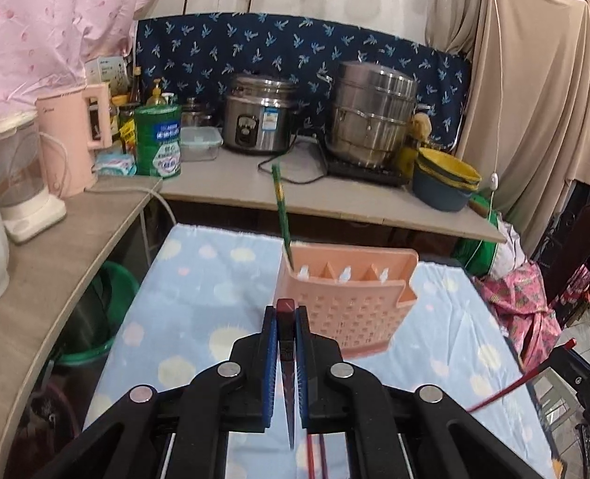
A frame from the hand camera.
The camera is separated from point (x=279, y=296) by 0.33 m.
The depth of point (x=125, y=144) is 0.77 m.
The depth of point (x=57, y=188) is 0.47 m.
Point (x=373, y=209) is at a depth of 0.74 m.
In the real scene, point (x=57, y=188) and point (x=380, y=70) are separated by 0.89 m, point to point.
Point (x=457, y=268) sits 0.62 m from the camera.
From the look of it, point (x=380, y=70) is 0.70 m from the camera.
